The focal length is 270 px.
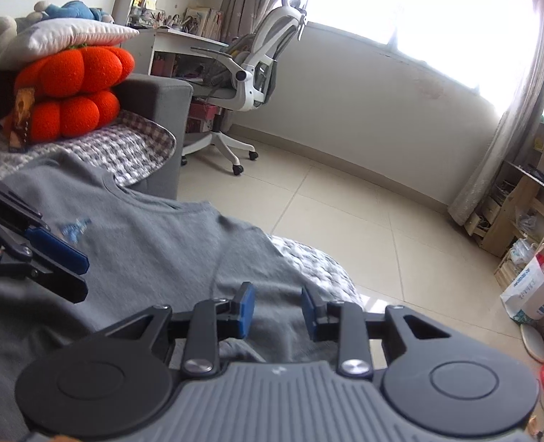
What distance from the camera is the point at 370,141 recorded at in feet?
6.392

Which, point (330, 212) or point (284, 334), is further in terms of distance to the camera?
point (330, 212)

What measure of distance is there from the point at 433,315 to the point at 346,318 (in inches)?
42.60

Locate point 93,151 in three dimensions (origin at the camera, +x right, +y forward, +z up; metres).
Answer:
(-0.416, 0.510, 0.162)

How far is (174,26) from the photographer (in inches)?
53.81

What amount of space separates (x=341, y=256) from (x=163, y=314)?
1.072 meters

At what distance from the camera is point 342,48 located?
1.693 metres

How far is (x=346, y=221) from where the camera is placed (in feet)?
4.546

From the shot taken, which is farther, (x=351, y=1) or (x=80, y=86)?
(x=351, y=1)

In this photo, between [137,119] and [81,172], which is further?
[137,119]

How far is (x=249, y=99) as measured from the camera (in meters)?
1.262

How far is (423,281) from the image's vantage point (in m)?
1.090

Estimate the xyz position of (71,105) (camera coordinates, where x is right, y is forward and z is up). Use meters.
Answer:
(-0.498, 0.480, 0.288)

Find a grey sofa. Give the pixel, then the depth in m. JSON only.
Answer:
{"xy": [156, 93], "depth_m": 0.643}

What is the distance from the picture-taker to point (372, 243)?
1.263 m

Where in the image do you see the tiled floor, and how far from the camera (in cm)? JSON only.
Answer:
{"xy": [347, 208], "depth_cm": 152.9}

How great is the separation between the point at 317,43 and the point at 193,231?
203.0 centimetres

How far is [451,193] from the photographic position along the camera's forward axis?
186.9cm

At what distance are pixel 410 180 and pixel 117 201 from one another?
2132 mm

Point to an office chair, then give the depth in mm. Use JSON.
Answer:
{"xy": [253, 67], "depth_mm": 1203}
